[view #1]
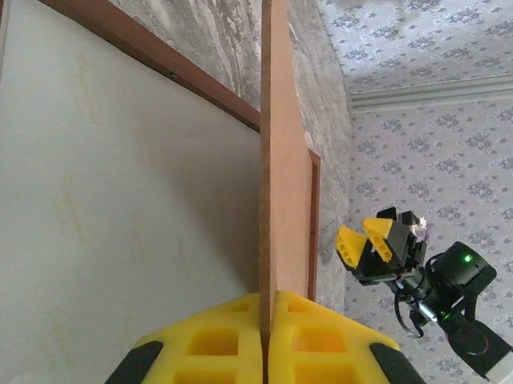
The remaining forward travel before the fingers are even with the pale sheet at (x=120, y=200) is 87 mm.
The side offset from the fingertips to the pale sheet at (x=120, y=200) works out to 81 mm to the left.
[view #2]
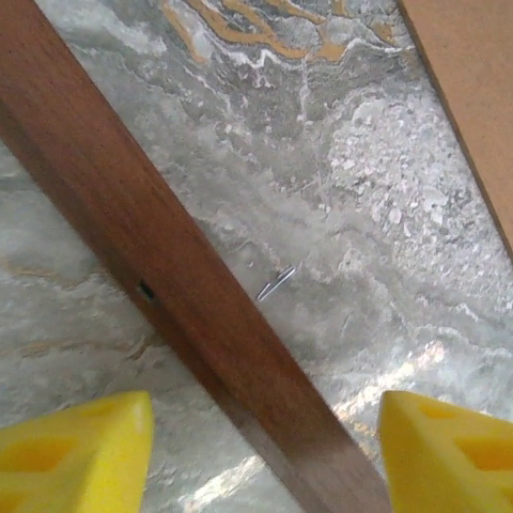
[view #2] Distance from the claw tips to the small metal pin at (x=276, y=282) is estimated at 31 mm.
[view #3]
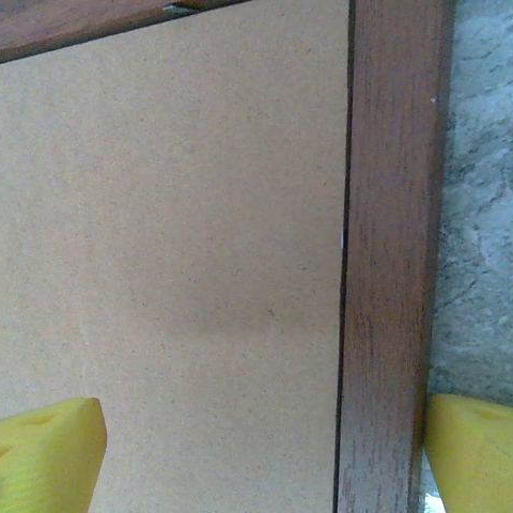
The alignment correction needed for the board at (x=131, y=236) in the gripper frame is 40 mm to the left and 23 mm up.
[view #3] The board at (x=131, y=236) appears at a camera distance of 128 mm.
